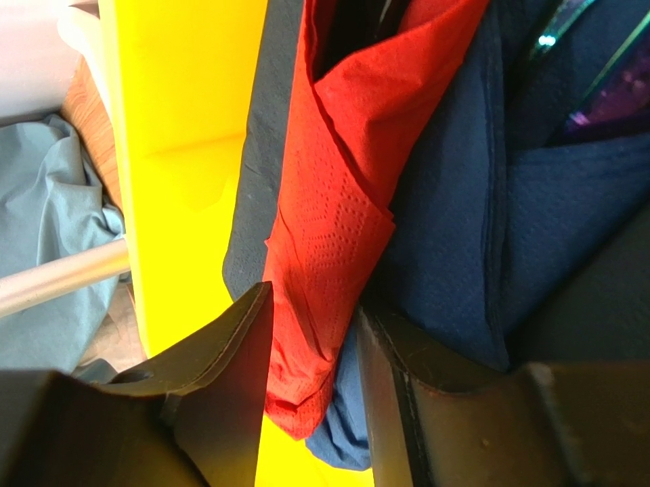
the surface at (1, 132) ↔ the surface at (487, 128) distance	75.9 cm
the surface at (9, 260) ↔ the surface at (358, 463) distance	60.6 cm
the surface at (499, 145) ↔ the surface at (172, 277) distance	18.9 cm
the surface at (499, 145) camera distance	8.3 cm
